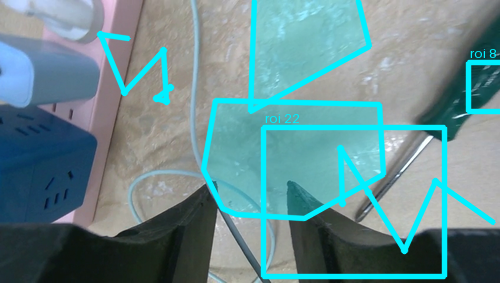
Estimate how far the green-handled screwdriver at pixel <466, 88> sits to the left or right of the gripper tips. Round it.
Right by 11 cm

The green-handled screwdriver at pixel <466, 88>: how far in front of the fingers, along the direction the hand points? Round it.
Approx. 3 cm

